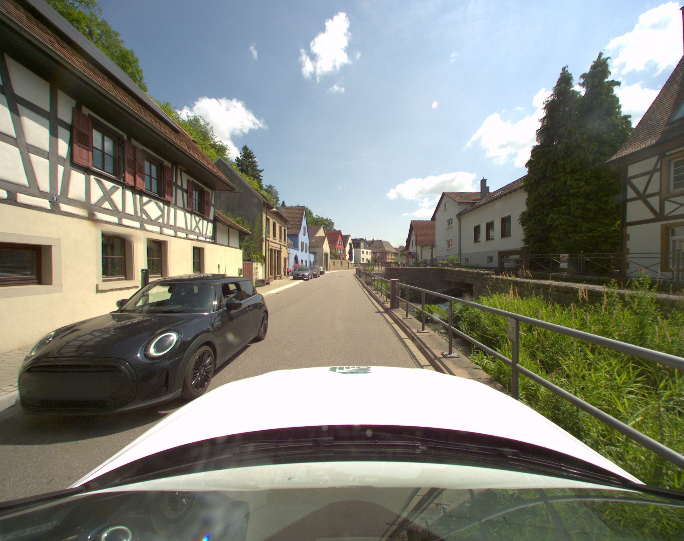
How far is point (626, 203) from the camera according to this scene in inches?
457

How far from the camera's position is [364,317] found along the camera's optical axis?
8356mm

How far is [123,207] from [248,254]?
1356 cm

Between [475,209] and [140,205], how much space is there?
2837 cm

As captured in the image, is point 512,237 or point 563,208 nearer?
point 563,208

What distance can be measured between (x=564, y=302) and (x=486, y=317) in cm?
219

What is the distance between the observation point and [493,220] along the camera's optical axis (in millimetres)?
23911

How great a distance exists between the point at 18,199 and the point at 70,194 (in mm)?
1034

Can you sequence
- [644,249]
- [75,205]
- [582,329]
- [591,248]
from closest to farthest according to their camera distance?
[582,329] < [75,205] < [644,249] < [591,248]

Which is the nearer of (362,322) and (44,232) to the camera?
(44,232)

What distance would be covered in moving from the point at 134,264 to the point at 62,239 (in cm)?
209

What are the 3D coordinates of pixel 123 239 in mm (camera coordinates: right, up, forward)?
(-6035, 773, 6924)

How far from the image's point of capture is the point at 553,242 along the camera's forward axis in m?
16.0

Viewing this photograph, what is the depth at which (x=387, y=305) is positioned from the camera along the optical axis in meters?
10.7

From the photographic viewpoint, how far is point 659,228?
10421 mm

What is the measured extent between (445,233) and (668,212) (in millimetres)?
25226

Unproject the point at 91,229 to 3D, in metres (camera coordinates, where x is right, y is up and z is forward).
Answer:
(-5.73, 0.87, 5.74)

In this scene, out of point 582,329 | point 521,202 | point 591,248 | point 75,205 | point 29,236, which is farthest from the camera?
point 521,202

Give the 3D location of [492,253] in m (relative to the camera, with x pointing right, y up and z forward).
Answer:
(13.73, 1.46, 24.17)

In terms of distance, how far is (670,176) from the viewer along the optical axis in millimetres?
10212

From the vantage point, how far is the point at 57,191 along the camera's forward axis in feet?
17.2

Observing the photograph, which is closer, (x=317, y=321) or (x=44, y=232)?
(x=44, y=232)

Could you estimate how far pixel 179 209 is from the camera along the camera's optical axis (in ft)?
32.0
